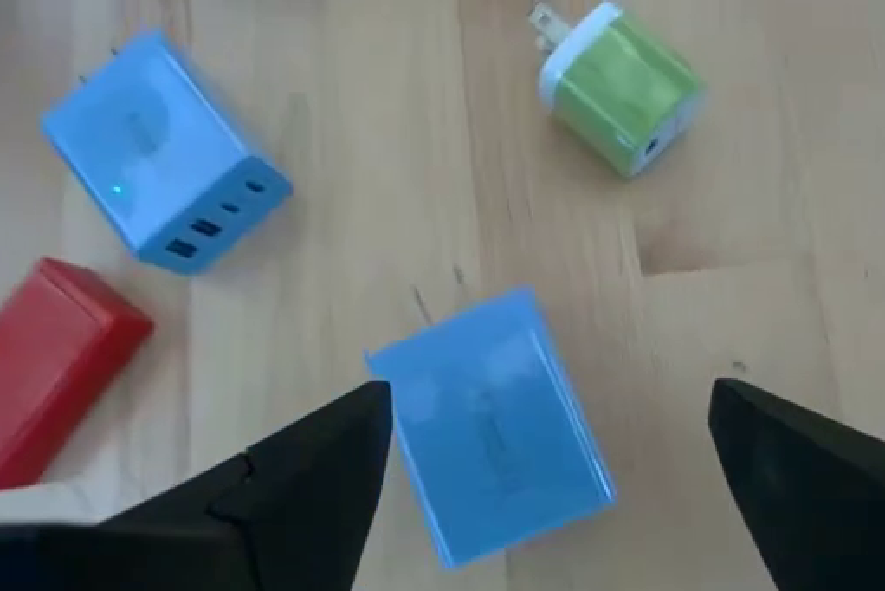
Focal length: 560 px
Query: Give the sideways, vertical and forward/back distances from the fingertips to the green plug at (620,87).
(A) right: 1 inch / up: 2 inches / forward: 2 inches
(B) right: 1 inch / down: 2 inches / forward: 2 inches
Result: A
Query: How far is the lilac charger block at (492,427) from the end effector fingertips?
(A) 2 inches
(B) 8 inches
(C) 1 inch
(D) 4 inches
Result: C
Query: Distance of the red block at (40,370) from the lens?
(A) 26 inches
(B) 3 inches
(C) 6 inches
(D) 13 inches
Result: C
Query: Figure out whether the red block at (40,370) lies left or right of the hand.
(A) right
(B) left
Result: B
